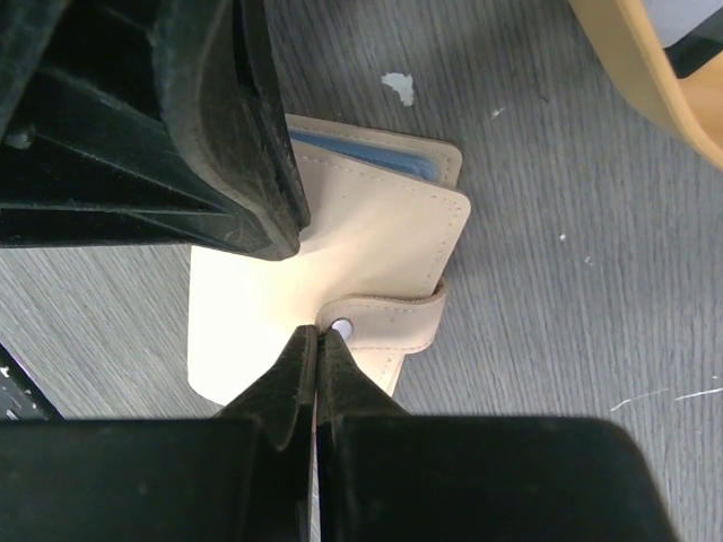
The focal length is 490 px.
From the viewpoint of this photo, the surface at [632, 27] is 9 centimetres away.
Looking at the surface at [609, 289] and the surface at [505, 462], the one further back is the surface at [609, 289].
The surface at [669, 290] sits 16 centimetres from the camera.
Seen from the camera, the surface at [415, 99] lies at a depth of 14 centimetres.
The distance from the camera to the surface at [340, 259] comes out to 15 centimetres.
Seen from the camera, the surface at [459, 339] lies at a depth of 18 centimetres.
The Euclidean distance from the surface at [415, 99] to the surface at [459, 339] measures 9 centimetres.
